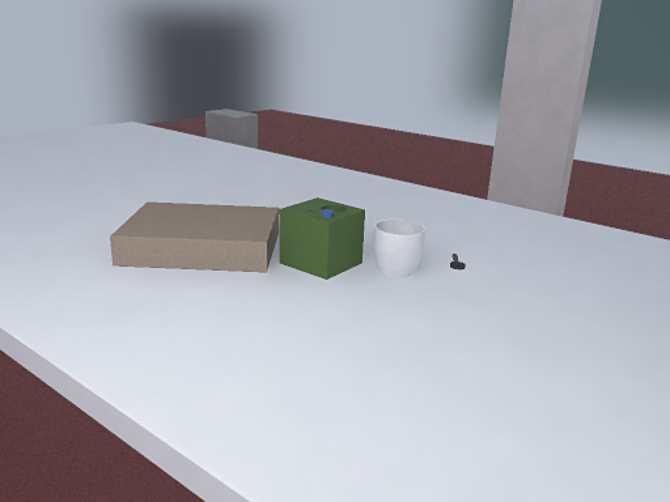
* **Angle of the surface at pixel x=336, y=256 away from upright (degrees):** 0
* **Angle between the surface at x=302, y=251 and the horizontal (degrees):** 90
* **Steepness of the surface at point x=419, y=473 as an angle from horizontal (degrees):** 0
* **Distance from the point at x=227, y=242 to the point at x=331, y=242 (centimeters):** 11.7
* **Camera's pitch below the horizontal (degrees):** 21
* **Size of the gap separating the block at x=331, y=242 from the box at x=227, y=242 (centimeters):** 1.1
